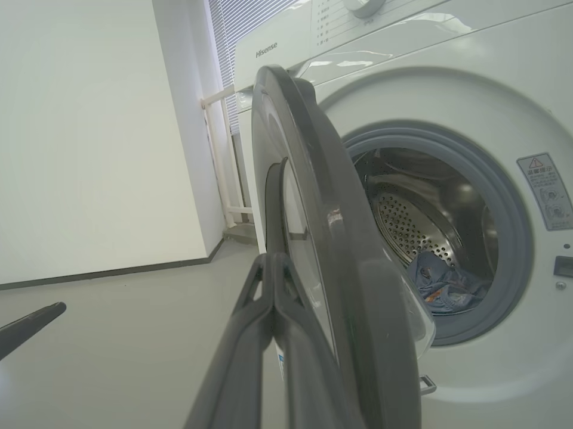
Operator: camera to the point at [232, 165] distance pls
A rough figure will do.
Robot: 183 cm
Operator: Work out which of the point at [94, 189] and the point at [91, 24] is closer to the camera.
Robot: the point at [91, 24]
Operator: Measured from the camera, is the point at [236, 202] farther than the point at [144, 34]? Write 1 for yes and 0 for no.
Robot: 1
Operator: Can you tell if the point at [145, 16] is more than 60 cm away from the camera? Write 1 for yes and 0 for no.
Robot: 1
